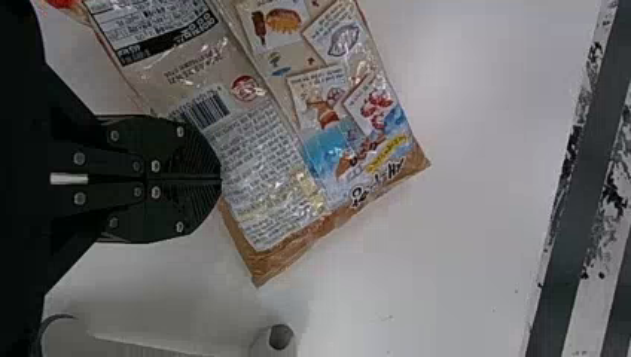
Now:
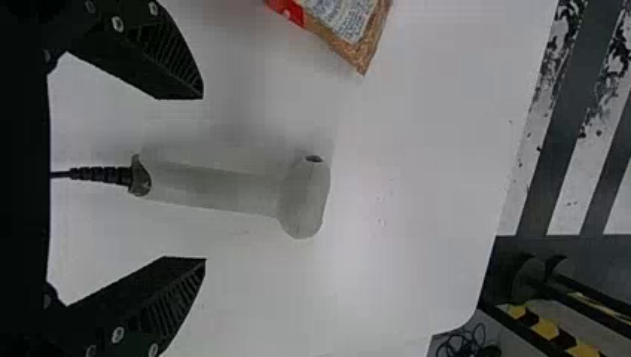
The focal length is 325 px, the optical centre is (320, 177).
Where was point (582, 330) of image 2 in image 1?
out of view
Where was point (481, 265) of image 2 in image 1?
out of view
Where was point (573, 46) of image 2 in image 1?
[569, 187]
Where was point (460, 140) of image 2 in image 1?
[460, 310]
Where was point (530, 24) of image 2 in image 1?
[535, 191]
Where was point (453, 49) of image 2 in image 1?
[455, 212]
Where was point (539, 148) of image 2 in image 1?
[540, 284]
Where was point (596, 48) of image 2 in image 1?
[590, 191]
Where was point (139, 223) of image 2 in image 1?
out of view
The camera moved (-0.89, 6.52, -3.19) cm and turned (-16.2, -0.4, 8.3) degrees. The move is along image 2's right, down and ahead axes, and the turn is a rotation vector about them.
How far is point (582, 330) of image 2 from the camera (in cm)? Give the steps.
Same point in image 1: out of view, so can't triangulate
Depth by eye ≈ 181.3 cm
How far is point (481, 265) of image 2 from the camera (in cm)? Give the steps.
Same point in image 1: out of view, so can't triangulate
Depth by eye ≈ 48.7 cm
